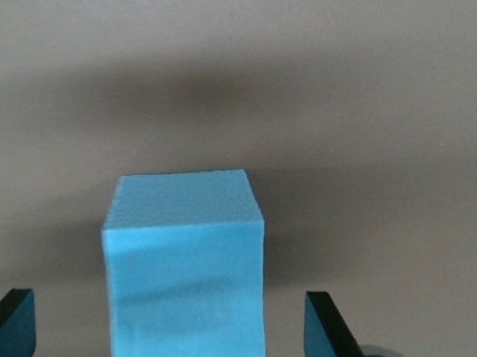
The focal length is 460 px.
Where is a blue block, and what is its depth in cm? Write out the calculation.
Pixel: (181, 233)
Opposite edges: (108, 276), (262, 268)
Apparent size = √((262 − 108)² + (276 − 268)²) = 154 px
Actual size ≈ 5.8 cm
Depth = focal length × actual size / apparent size = 460 × 5.8 / 154 = 17.3 cm
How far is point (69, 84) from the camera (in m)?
0.212
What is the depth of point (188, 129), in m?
0.220
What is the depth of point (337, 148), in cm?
22.6
